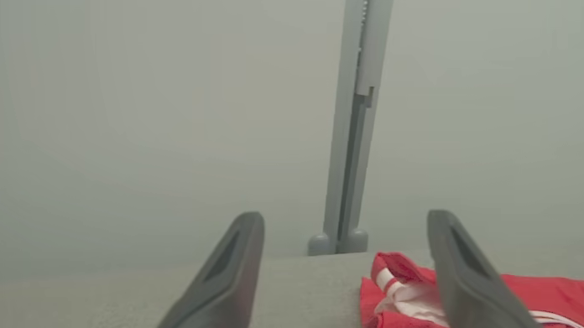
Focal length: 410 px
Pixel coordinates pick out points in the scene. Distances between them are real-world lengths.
Going straight from the point at (146,91) to the point at (579,269) covers 57.6 centimetres.
Between the point at (550,231) and the point at (146,91), the greater distance from the camera belongs to the point at (550,231).
Taking depth into account, the point at (83,217) and the point at (550,231) are 89.2 centimetres apart.
The straight-line distance between the point at (490,94) and the point at (359,5) is 28.5 centimetres.
Along the camera's viewing axis, the point at (490,94) is 69.6 centimetres out.
As far as I can tell, the point at (83,217) is 62.4 centimetres from the camera.
The estimated depth of the point at (579,269) from the camera is 40.8 centimetres.
The z-distance from the camera to the point at (359,5) is 60.8 centimetres.
